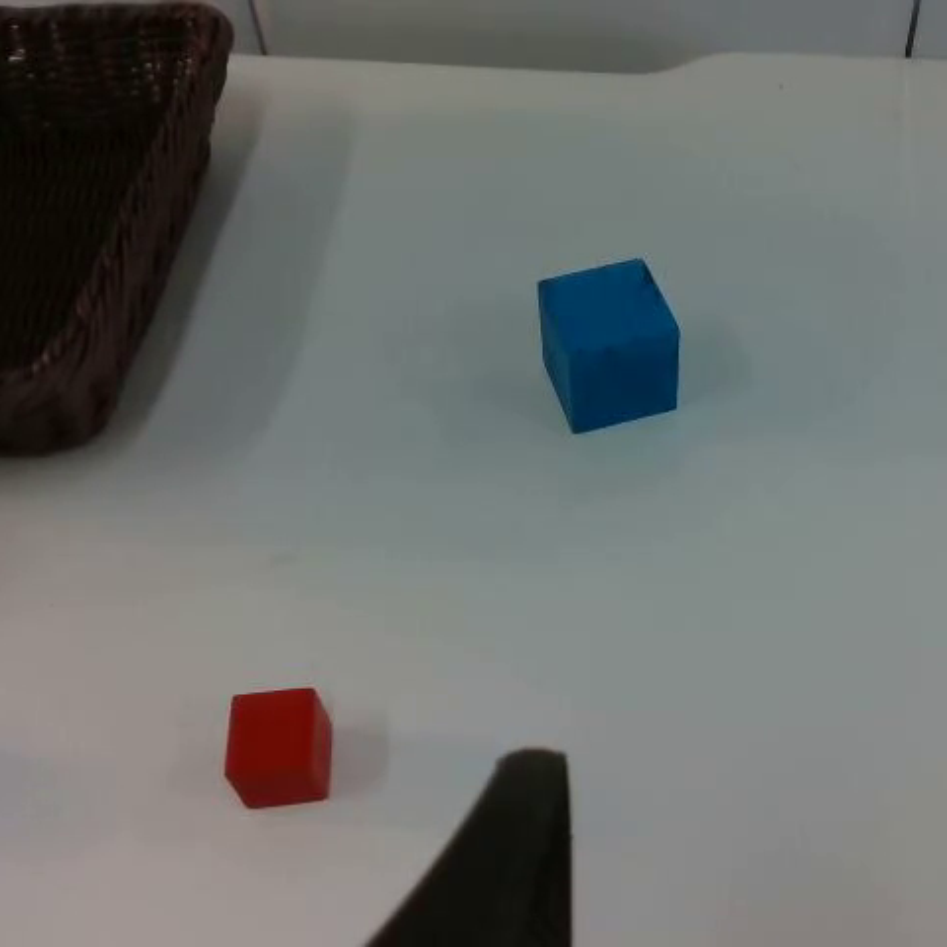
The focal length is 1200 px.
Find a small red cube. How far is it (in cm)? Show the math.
Position in the image: (279, 746)
Opposite edges: (278, 689), (278, 805)
Size in the image = 805 - 689 = 116 px
Actual size ≈ 4.0 cm
Distance = focal length × actual size / size in the image = 1200 × 4.0 / 116 = 41.4 cm
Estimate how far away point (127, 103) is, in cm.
66.2
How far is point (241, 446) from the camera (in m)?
0.53
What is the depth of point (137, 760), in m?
0.43
